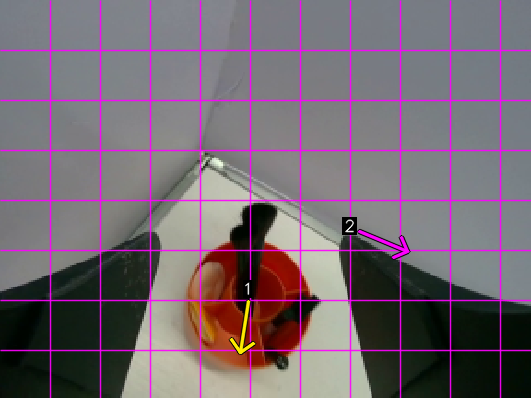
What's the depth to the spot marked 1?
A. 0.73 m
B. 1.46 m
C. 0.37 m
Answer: C
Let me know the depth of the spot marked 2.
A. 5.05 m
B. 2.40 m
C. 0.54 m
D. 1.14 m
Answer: C
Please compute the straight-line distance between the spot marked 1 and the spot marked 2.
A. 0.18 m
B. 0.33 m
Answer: B
